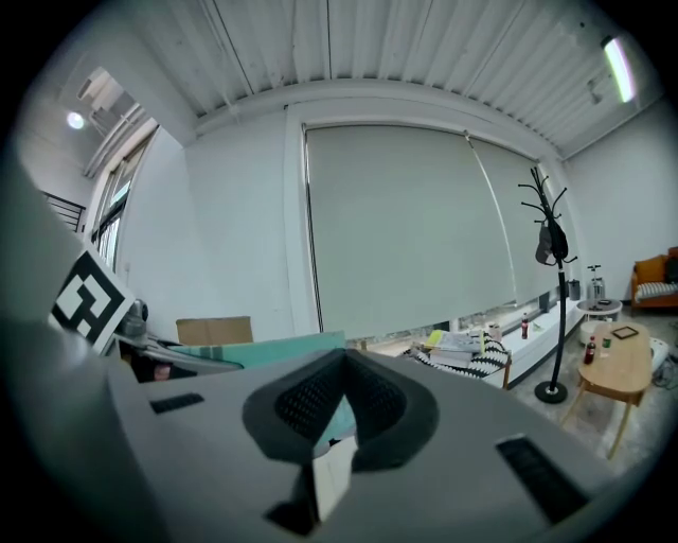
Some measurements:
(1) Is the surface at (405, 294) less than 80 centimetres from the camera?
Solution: Nope
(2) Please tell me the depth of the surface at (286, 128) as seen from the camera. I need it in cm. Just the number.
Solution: 98.3
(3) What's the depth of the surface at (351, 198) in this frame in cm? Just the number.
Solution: 112.5
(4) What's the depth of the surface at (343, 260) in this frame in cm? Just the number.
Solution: 108.5
